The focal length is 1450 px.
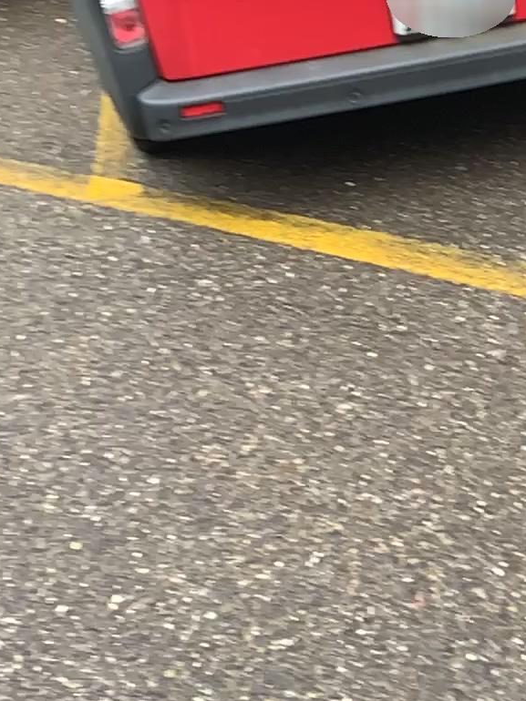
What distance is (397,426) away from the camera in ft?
9.11

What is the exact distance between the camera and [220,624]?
7.85 ft

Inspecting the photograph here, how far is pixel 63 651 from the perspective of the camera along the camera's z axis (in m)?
2.40

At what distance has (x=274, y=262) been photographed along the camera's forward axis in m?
3.49

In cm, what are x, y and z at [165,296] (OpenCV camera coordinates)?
(-23, -13, 343)

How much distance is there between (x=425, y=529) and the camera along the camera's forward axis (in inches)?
98.0

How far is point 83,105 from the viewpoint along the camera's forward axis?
4.58 metres

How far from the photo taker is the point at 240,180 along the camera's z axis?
3.94m

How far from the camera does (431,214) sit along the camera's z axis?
358 cm

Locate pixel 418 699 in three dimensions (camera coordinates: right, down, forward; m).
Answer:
(0.23, 0.51, 2.15)

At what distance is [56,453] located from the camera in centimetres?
292
